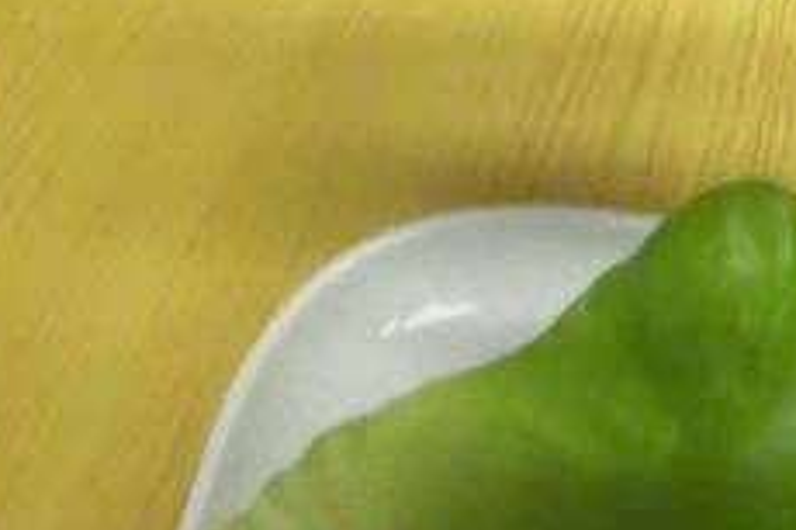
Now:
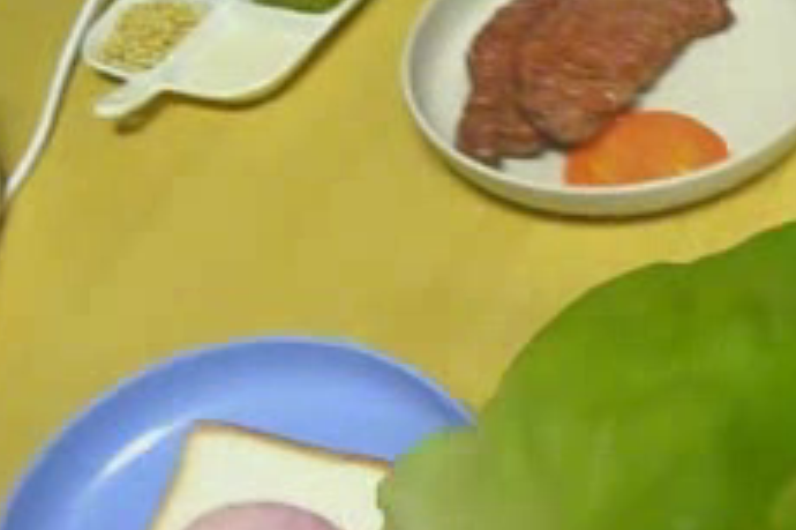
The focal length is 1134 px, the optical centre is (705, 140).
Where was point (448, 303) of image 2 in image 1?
out of view
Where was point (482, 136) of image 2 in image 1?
out of view
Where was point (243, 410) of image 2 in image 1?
out of view
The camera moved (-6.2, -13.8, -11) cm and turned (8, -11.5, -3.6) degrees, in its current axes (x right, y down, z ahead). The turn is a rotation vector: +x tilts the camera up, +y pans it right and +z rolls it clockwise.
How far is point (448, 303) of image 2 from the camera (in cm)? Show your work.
In image 1: out of view, so can't triangulate
Depth ≈ 44.1 cm
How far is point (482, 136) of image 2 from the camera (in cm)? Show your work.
In image 1: out of view, so can't triangulate
Depth ≈ 49.4 cm
